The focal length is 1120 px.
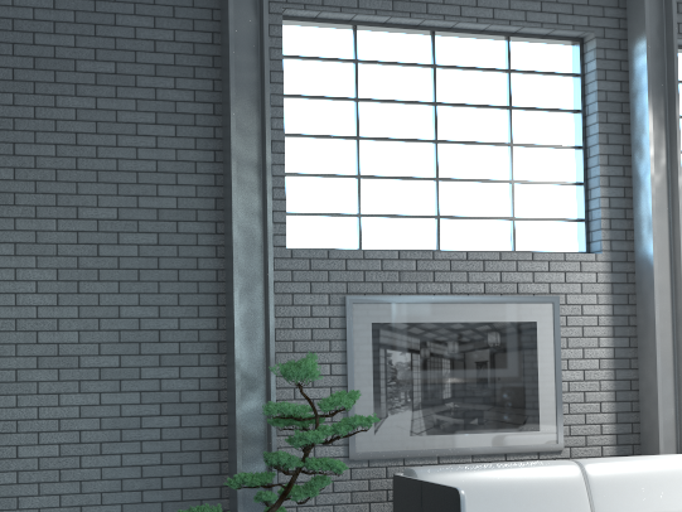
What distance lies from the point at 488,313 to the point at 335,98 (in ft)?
5.53

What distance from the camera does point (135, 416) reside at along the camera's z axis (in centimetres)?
641

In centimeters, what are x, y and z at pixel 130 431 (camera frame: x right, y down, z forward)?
(-122, 102, 639)

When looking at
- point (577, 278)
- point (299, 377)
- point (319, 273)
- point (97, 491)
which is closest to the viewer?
point (299, 377)

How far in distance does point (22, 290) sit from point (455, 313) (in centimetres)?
270

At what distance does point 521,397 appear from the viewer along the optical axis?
7.26 m

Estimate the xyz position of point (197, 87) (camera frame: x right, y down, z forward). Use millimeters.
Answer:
(-866, -1009, 6749)

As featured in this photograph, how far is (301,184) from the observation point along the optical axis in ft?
23.4

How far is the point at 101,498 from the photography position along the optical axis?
20.7 ft

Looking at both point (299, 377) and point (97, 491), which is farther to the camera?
point (97, 491)

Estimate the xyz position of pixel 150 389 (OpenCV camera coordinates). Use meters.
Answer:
(-1.11, 0.78, 6.46)

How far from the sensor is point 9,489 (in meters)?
6.12

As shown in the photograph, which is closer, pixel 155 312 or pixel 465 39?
pixel 155 312

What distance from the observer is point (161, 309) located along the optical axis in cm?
653

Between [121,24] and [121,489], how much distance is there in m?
2.73

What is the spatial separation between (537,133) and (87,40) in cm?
308

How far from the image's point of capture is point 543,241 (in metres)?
7.68

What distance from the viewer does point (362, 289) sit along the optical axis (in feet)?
22.9

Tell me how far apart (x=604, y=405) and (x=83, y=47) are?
4.04 m

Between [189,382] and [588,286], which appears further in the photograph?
[588,286]

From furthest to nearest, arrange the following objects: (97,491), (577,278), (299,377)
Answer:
(577,278)
(97,491)
(299,377)

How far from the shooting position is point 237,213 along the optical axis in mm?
6529

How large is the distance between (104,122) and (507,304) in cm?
280
